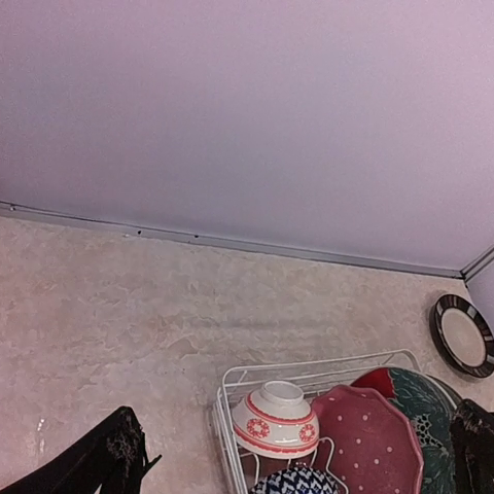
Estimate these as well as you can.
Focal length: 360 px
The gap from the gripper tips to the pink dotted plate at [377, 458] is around 34 cm.
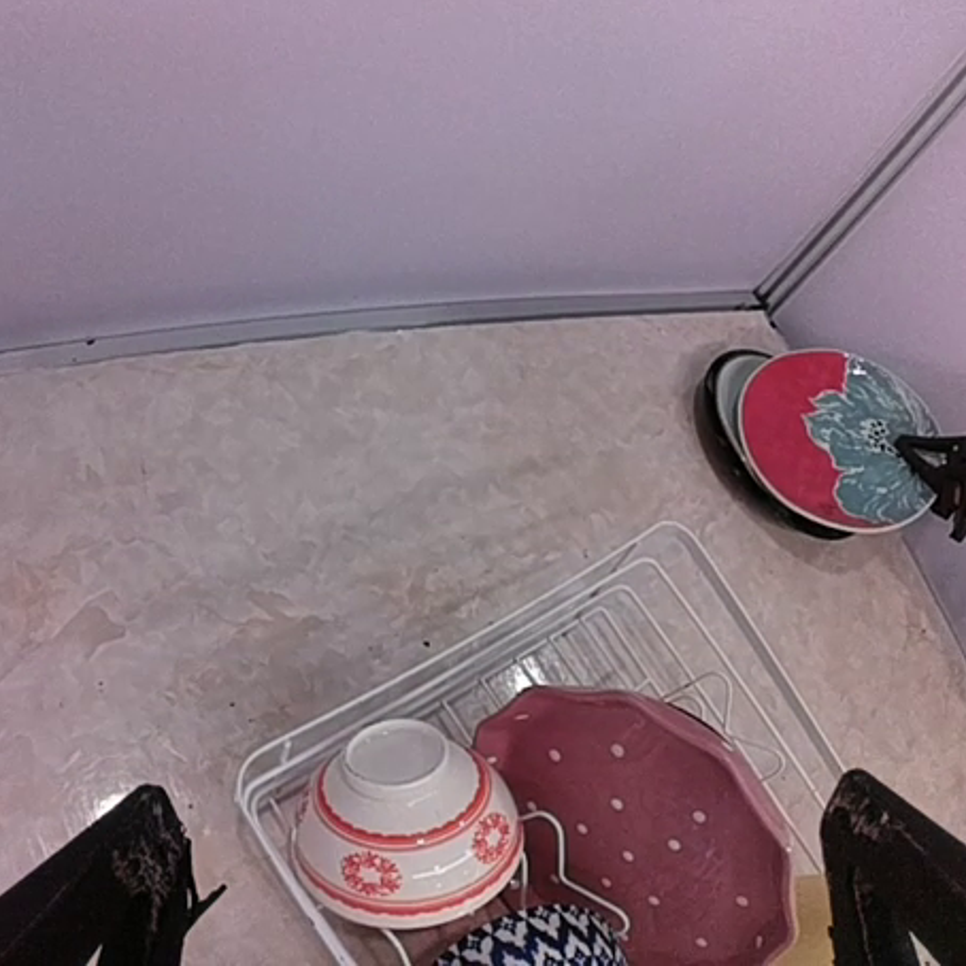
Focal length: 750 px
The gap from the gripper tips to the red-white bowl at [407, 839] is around 23 cm.
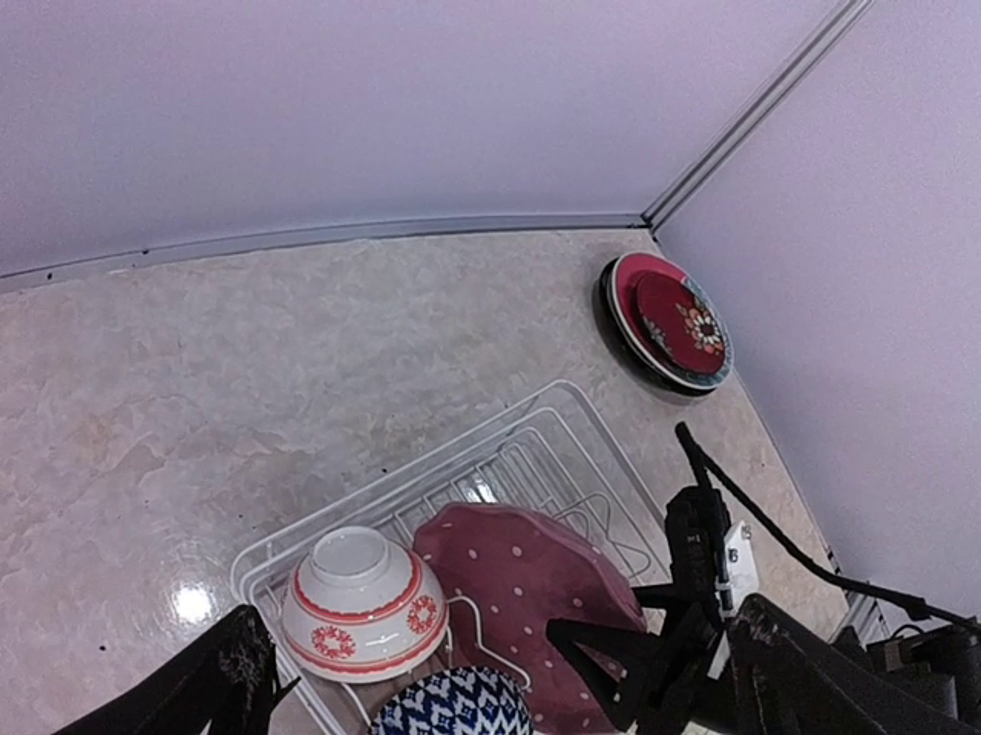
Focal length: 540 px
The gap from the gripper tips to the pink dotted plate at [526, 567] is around 23 cm.
